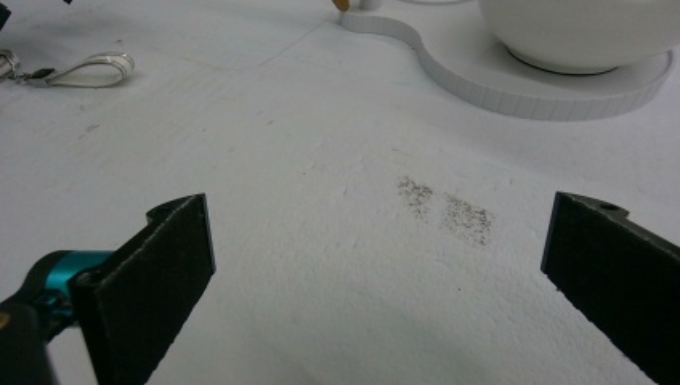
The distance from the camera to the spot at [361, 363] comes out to 0.129 metres.
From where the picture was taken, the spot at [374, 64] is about 0.272 metres away.
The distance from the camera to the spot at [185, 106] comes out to 0.251 metres.
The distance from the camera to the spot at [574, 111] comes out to 0.207 metres.
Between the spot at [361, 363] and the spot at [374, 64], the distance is 0.217 metres.
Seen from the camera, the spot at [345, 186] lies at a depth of 0.188 metres.
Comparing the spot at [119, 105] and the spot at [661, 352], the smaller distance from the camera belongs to the spot at [661, 352].
